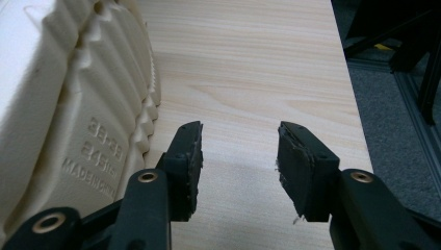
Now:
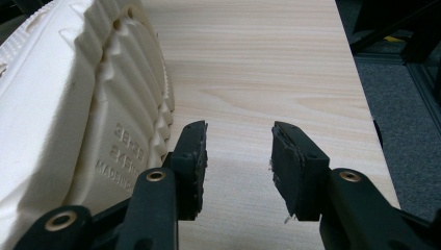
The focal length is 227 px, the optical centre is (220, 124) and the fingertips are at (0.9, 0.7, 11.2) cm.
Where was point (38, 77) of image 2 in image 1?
out of view
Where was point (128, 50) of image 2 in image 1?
[110, 37]
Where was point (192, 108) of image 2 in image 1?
[179, 104]
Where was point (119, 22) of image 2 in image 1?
[101, 5]
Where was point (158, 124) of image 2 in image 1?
[141, 119]
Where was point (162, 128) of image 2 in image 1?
[146, 124]
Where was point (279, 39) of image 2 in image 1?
[273, 38]
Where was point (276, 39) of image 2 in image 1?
[270, 37]
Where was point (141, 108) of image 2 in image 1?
[123, 102]
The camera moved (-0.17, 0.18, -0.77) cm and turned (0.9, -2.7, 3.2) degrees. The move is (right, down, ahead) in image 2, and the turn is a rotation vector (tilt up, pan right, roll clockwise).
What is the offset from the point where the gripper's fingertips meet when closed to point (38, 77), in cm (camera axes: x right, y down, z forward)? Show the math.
Same point in image 1: out of view, so can't triangulate
Depth by eye ≈ 7.4 cm
Right of the camera = (x - centre x) × depth / focal length = (38 - 220) × 7.4 / 227 = -5.9 cm
Down from the camera = (y - centre y) × depth / focal length = (77 - 124) × 7.4 / 227 = -1.5 cm
Offset = (right, down, depth) - fingertips = (-5.9, -1.5, 7.4) - (0.9, 0.7, 11.2) = (-6.8, -2.2, -3.8) cm
Would closing now pinch that exact spot? no
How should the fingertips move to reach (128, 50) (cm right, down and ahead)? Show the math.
Same point in image 1: (110, 37)
Lens distortion: small
Without the rotation = (110, 37) rotated by (-0.9, 2.7, -3.2) degrees = (119, 49)
Shift in x = 119 - 128 = -9 px, too small to triangulate
Depth by eye ≈ 12.4 cm
Right of the camera = (x - centre x) × depth / focal length = (128 - 220) × 12.4 / 227 = -5.0 cm
Down from the camera = (y - centre y) × depth / focal length = (50 - 124) × 12.4 / 227 = -4.0 cm
Offset = (right, down, depth) - fingertips = (-5.0, -4.0, 12.4) - (0.9, 0.7, 11.2) = (-5.9, -4.7, 1.2) cm
Would closing now pinch that exact spot? no
